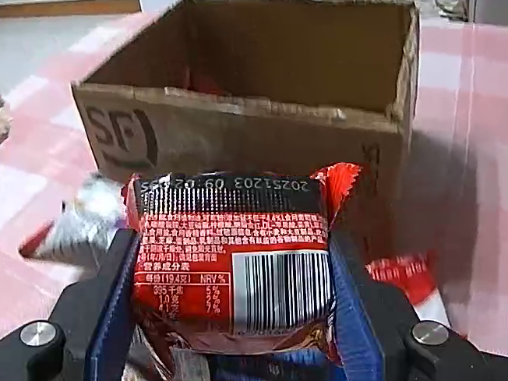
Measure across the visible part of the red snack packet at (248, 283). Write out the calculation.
Physical size ~ 4.6 cm
Edges: (241, 173), (254, 353)
Size in pixels = sqrt((254 - 241)**2 + (353 - 173)**2) = 180 px
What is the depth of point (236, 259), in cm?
10.7
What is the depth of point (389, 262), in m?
0.273
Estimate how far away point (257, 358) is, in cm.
23.2
